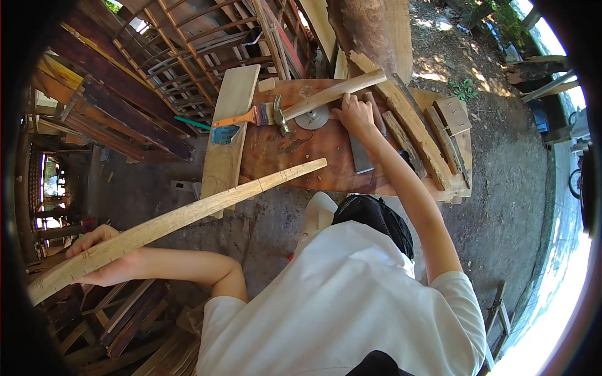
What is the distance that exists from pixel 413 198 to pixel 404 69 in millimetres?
1141

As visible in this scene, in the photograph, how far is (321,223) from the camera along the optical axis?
529 millimetres

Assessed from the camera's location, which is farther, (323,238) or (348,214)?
(348,214)

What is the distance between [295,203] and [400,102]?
3.673ft

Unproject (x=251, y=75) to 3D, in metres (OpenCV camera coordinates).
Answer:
(-0.161, -0.356, 0.499)

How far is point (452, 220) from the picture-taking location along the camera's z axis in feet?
3.885

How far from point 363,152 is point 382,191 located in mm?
113

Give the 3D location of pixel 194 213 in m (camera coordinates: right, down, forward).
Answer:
(-0.125, 0.026, 0.192)

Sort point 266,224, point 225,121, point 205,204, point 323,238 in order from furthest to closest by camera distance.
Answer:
1. point 266,224
2. point 225,121
3. point 323,238
4. point 205,204

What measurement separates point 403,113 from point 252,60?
843 mm

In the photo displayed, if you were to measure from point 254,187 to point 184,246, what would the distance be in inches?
76.13

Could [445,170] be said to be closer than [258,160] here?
Yes

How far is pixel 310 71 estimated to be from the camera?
139.7cm

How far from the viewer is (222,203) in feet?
0.737

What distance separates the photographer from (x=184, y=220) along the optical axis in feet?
0.593

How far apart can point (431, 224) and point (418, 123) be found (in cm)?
27.3

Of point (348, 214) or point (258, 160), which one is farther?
point (258, 160)

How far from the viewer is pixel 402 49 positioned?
800mm

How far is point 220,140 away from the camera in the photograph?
52.0 cm

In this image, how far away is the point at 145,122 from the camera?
3.356 ft

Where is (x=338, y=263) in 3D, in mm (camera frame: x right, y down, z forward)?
(56, 118, 291)

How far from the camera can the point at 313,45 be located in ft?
4.360

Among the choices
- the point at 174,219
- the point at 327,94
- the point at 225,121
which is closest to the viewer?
the point at 174,219
